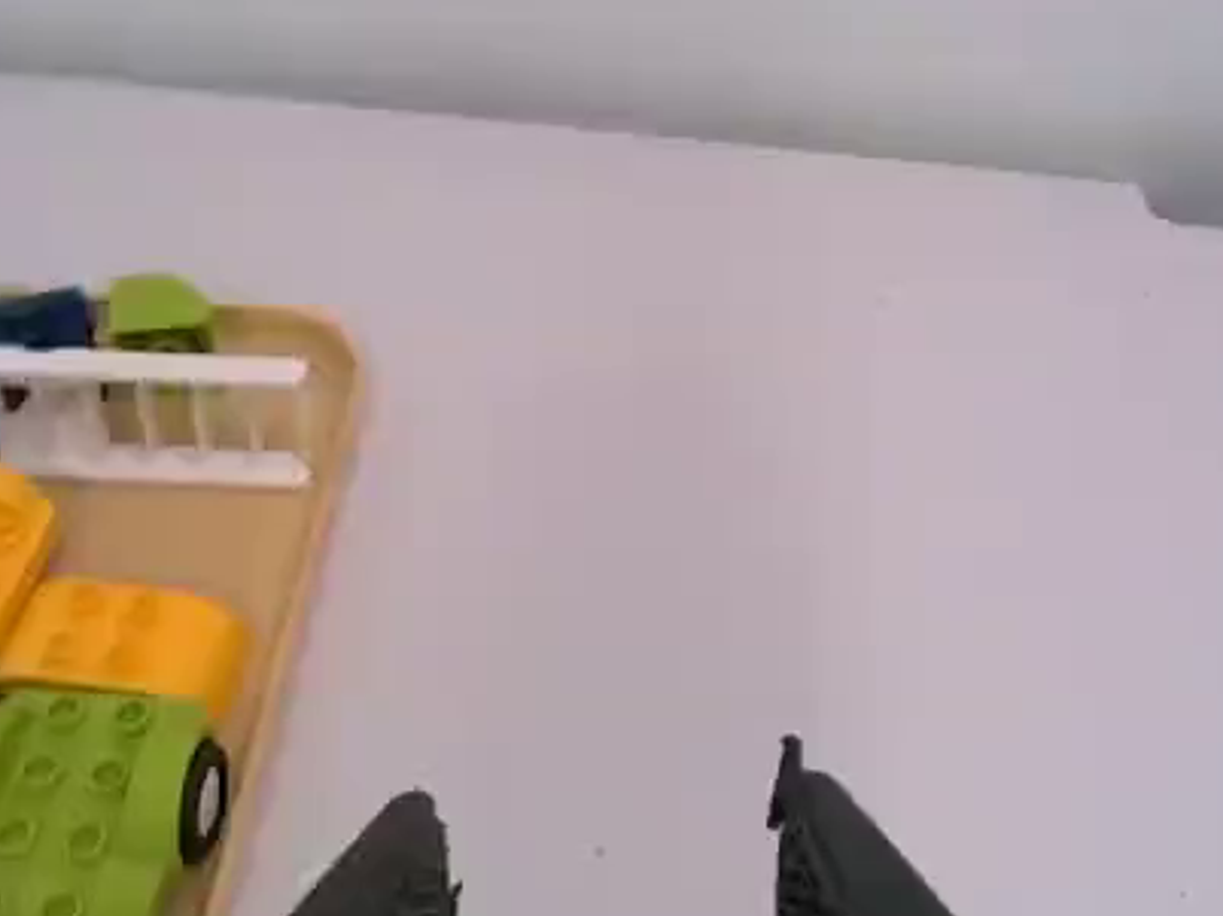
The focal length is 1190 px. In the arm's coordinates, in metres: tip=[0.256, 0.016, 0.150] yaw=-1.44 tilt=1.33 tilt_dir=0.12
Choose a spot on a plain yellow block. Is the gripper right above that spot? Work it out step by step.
Plain yellow block: pixel (123, 640)
Spot straight below the gripper: below the image
Error right in the image ≈ -0.116 m
Error up in the image ≈ 0.145 m
Image right, in the arm's axes = (cos(yaw), sin(yaw)) = (cos(-1.44), sin(-1.44)) = (0.130, -0.991)
Image up, in the arm's axes = (-sin(yaw), cos(yaw)) = (0.991, 0.130)
Move = error right · image right + error up · image up = -0.116 · (0.130, -0.991) + 0.145 · (0.991, 0.130) = (0.129, 0.134) m
New position = tip + move = (0.256, 0.016) + (0.129, 0.134) = (0.385, 0.150) m
Length of the move = √(0.129² + 0.134²) = 0.186 m
Lined up (within 0.02 m)? 0.186 ≥ 0.02, so no
